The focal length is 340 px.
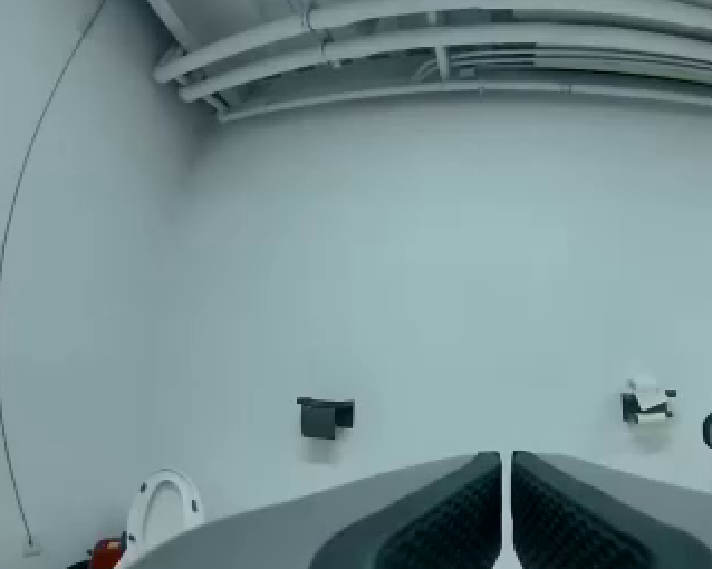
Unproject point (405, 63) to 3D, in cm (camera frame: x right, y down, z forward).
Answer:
(19.2, -126.8, 176.3)

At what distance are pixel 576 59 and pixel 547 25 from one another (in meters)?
0.284

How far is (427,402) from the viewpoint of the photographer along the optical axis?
1.149 metres

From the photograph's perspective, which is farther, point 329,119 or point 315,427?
point 329,119

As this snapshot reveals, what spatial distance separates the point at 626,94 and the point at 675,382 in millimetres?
1361

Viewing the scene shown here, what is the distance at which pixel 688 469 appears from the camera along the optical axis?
678mm

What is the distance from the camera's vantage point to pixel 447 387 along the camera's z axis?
3.729 feet

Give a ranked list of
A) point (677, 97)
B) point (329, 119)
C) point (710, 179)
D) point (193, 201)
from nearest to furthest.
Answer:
point (710, 179) → point (677, 97) → point (329, 119) → point (193, 201)

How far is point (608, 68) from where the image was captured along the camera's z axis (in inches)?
44.83

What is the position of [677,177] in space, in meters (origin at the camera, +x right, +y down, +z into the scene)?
(1.341, -0.501, 0.966)

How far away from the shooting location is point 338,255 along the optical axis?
1.485 m

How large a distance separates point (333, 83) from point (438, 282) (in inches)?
55.62

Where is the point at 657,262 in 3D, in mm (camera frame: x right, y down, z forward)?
(1118, -90, 926)

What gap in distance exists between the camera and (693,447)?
0.692 m

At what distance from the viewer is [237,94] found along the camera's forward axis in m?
2.090

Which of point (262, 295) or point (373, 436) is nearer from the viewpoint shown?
point (373, 436)

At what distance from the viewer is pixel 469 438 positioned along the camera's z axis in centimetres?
105.3

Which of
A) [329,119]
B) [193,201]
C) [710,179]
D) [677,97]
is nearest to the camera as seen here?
[710,179]

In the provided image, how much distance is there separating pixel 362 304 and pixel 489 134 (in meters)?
0.956

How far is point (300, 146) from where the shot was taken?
180.8 cm

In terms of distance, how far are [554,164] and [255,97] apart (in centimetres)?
187.5

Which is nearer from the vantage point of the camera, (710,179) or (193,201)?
(710,179)

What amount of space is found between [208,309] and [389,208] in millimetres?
969
